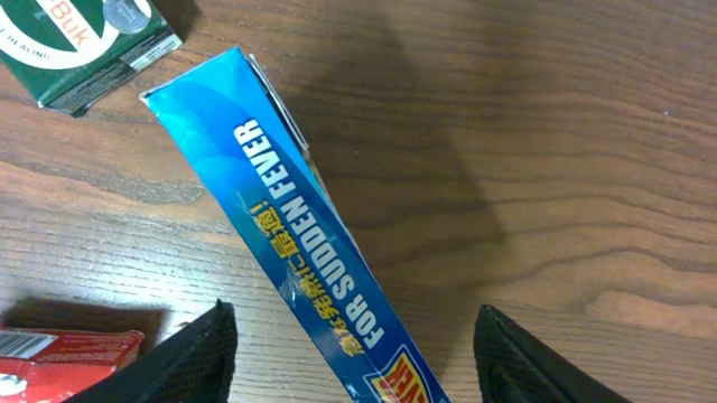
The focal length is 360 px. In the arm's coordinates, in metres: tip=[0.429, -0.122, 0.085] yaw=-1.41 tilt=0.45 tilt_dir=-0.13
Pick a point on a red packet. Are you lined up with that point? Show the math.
Red packet: at (56, 362)
Spot straight below the gripper: (354, 333)
Gap right in the picture: about -0.114 m
Gap up in the picture: about -0.032 m
Picture right, in the arm's axes = (cos(yaw), sin(yaw)) = (cos(-1.41), sin(-1.41)) = (0.160, -0.987)
Picture up, in the arm's axes = (-sin(yaw), cos(yaw)) = (0.987, 0.160)
Move = gap right * picture right + gap up * picture up = -0.114 * (0.160, -0.987) + (-0.032) * (0.987, 0.160) = (-0.050, 0.107) m
Goal = tip + move = (0.429, -0.122) + (-0.050, 0.107) = (0.379, -0.015) m
Length of the move = sqrt((-0.050)^2 + 0.107^2) = 0.118 m
Lined up (within 0.02 m)? 0.118 >= 0.02, so no
